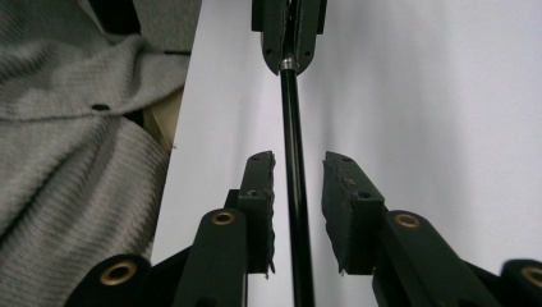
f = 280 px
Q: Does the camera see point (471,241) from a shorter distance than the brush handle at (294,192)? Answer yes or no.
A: no
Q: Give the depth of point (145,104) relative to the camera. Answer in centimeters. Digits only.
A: 27.3
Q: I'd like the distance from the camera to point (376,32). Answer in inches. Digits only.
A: 8.8
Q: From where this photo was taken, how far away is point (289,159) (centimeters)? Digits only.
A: 9.7
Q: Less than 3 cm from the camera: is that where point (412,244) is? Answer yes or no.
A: no
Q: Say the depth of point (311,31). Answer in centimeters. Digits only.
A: 10.9
